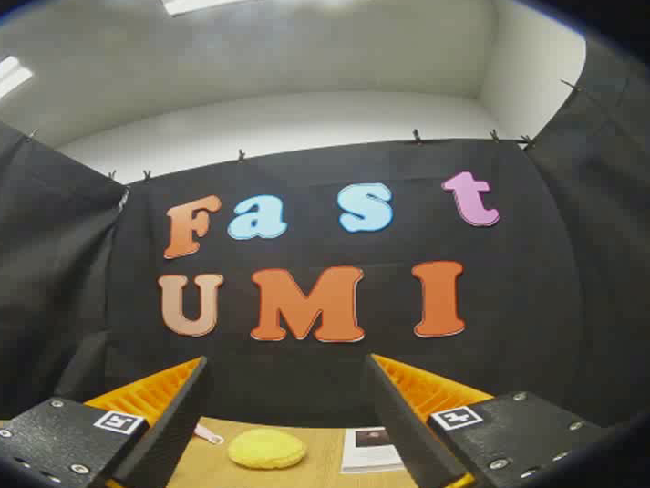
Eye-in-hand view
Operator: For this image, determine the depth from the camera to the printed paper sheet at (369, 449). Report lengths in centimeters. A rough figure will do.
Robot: I'd say 53 cm.
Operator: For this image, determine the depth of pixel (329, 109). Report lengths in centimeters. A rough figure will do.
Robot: I'd say 194 cm.
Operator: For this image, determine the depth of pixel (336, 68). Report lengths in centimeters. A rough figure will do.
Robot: I'd say 185 cm.
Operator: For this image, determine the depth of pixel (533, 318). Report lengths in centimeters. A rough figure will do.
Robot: I'd say 75 cm.
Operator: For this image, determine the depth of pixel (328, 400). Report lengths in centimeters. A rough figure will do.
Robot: I'd say 75 cm.
